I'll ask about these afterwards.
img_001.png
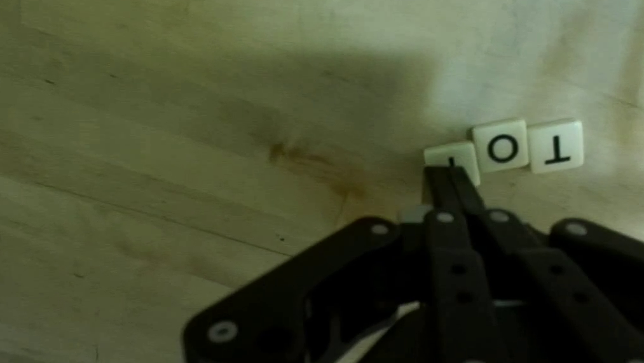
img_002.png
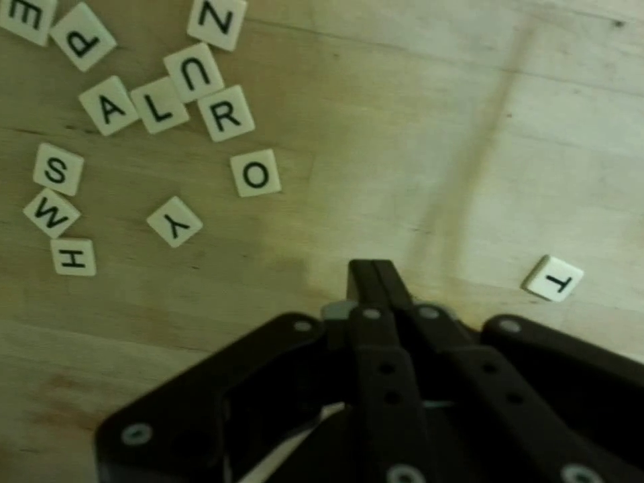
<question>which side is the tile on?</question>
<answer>left</answer>
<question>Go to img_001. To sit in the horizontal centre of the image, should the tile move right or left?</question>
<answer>left</answer>
